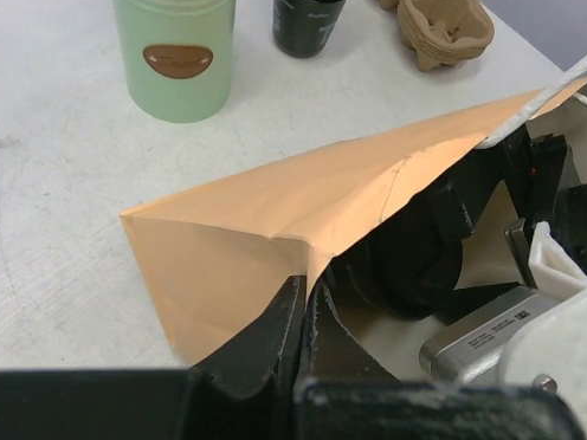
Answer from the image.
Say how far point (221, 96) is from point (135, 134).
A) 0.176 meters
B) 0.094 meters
B

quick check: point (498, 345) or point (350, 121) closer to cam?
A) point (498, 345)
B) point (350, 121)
A

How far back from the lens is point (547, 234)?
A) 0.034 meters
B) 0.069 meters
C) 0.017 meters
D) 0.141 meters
D

